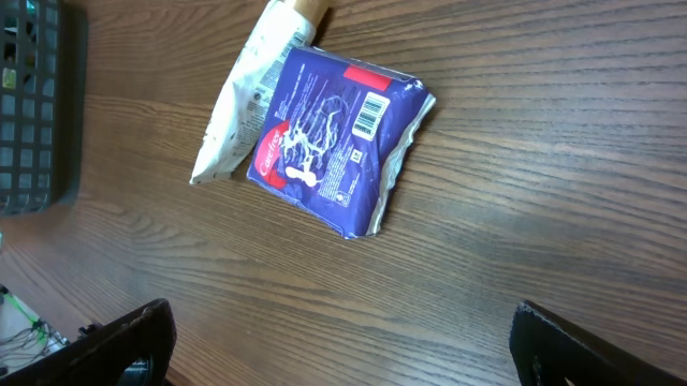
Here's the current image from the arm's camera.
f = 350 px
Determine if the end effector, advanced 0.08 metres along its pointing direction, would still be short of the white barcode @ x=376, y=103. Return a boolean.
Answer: True
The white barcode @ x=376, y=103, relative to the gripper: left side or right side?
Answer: I'm going with right.
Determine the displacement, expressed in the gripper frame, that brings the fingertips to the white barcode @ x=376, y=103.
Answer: The gripper should go 0.025 metres right, 0.024 metres up and 0.185 metres forward.
